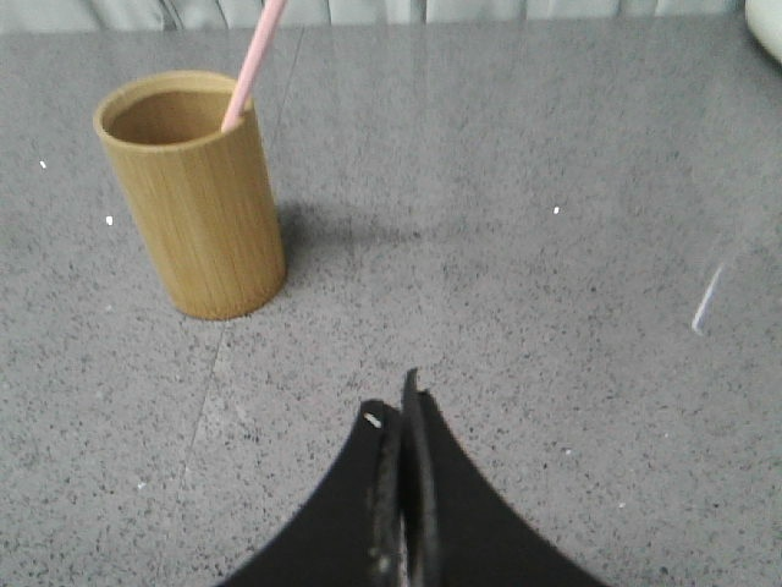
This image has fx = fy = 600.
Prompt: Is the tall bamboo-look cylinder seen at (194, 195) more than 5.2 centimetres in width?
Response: yes

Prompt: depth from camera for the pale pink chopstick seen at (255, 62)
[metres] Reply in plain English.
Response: The pale pink chopstick seen at (255, 62) is at a depth of 0.286 metres.

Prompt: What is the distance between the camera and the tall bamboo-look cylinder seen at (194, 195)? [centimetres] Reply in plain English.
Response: The tall bamboo-look cylinder seen at (194, 195) has a depth from the camera of 31.2 centimetres.

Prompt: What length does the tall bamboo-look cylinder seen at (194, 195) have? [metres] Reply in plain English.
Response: Physically, the tall bamboo-look cylinder seen at (194, 195) is about 0.148 metres in length.

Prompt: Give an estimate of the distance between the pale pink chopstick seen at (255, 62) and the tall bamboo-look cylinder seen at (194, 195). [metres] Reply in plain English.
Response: Measured point to point, the pale pink chopstick seen at (255, 62) and the tall bamboo-look cylinder seen at (194, 195) are 0.074 metres apart.

